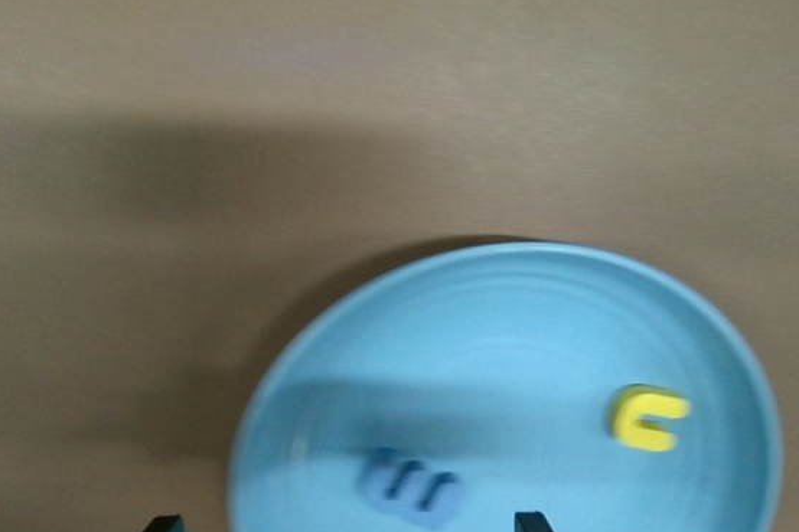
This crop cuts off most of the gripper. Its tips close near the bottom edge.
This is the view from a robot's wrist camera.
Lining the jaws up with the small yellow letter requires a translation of 10.3 cm to the right and 2.4 cm up.
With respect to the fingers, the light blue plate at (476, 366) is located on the right.
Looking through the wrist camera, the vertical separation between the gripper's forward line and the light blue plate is 3.7 cm up.
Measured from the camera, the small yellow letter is 20.5 cm away.
